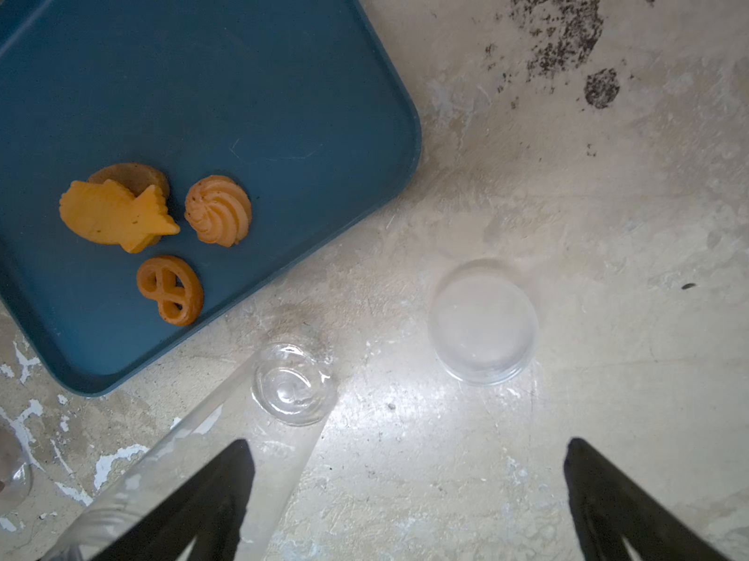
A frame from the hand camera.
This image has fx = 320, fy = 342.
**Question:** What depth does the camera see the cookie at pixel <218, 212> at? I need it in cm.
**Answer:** 19.1 cm.

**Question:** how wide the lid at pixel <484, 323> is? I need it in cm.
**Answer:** 6.7 cm.

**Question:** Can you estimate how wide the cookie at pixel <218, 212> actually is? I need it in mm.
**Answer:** 38 mm.

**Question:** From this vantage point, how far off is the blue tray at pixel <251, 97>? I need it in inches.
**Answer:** 7.5 in.

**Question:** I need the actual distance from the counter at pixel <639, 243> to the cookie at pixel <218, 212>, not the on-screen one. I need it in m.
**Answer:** 0.249 m.

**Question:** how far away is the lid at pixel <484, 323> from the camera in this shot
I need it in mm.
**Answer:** 198 mm.

